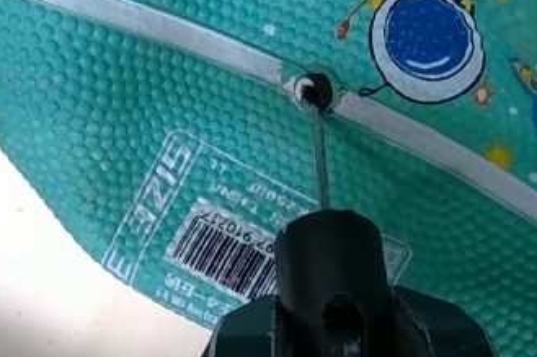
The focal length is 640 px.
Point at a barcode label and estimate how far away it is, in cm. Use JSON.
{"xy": [216, 245], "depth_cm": 13.3}
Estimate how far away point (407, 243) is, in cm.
12.5
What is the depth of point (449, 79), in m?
0.11
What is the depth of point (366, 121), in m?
0.12
